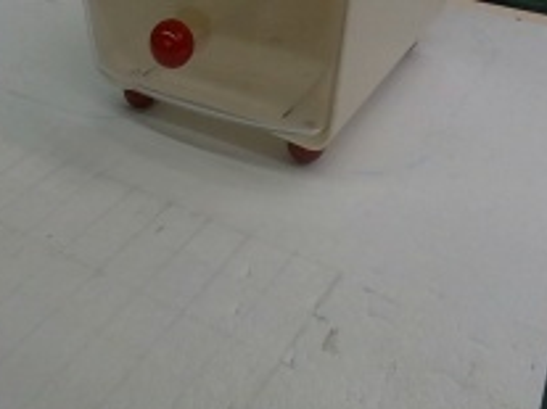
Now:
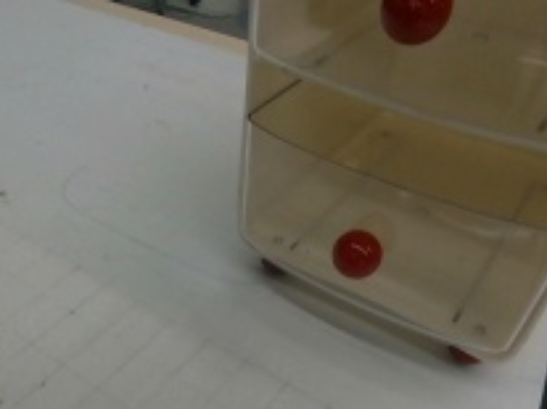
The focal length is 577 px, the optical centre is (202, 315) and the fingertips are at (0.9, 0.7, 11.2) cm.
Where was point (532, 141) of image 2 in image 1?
out of view
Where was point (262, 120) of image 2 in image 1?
out of view
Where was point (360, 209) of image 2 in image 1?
[176, 7]
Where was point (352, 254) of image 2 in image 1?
[165, 41]
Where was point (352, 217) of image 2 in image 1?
[167, 12]
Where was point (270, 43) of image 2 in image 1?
out of view
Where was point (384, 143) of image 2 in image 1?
out of view
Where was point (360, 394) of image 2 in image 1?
[202, 191]
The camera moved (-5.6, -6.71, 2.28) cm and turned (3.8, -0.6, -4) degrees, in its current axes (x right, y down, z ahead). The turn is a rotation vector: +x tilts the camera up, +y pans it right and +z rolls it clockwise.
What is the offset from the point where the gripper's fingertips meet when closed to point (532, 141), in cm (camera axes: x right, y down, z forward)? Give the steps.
In image 1: out of view, so can't triangulate
Estimated depth ~ 16.4 cm
Right of the camera = (x - centre x) * depth / focal length = (532 - 202) * 16.4 / 577 = 9.4 cm
Down from the camera = (y - centre y) * depth / focal length = (141 - 315) * 16.4 / 577 = -4.9 cm
From the fingertips = (right, down, depth) - fingertips = (9.4, -4.9, 16.4) - (0.9, 0.7, 11.2) = (8.5, -5.6, 5.2) cm
Would the fingertips close on that exact spot? no
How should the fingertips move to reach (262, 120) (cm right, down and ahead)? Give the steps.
In image 1: out of view, so can't triangulate
Estimated depth ~ 21.6 cm
Right of the camera = (x - centre x) * depth / focal length = (262 - 202) * 21.6 / 577 = 2.2 cm
Down from the camera = (y - centre y) * depth / focal length = (120 - 315) * 21.6 / 577 = -7.3 cm
From the fingertips = (right, down, depth) - fingertips = (2.2, -7.3, 21.6) - (0.9, 0.7, 11.2) = (1.3, -8.0, 10.4) cm
Would the fingertips close on that exact spot? no
